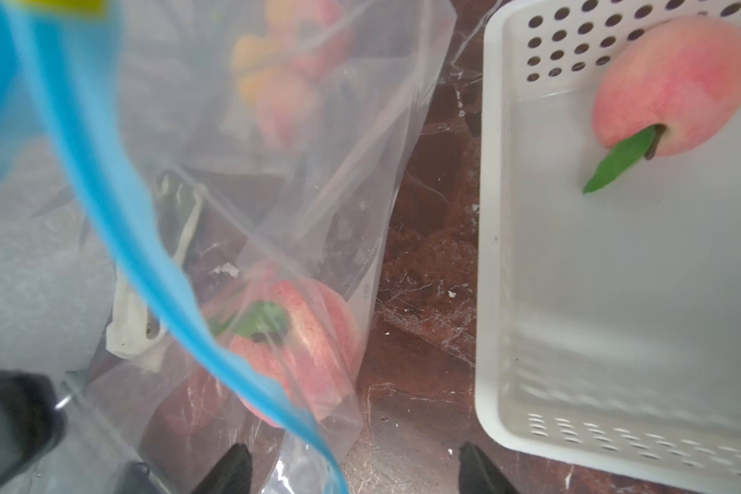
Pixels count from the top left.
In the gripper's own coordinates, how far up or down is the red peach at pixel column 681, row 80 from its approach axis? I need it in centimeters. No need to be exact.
Up by 10 cm.

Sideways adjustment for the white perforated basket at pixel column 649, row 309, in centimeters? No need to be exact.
Right by 19 cm.

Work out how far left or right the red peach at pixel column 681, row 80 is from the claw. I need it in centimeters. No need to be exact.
Right by 18 cm.

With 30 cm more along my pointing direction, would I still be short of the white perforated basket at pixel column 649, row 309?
No.

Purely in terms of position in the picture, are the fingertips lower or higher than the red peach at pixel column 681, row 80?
Lower.

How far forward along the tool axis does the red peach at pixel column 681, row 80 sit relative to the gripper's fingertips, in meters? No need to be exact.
About 0.14 m.

